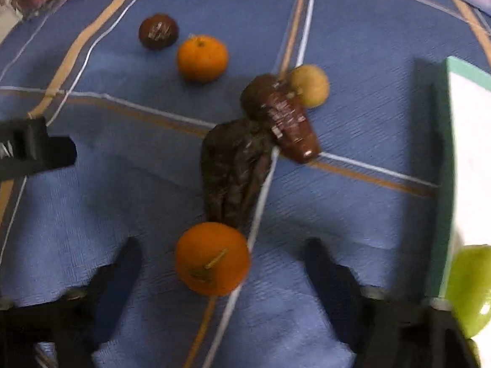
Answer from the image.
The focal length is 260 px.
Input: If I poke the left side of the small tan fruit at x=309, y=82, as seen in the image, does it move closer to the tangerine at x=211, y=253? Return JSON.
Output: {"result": "no"}
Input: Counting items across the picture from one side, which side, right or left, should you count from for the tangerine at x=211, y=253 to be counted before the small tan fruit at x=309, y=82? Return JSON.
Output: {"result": "left"}
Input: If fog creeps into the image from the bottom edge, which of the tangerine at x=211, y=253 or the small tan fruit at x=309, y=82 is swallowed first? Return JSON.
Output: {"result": "the tangerine"}
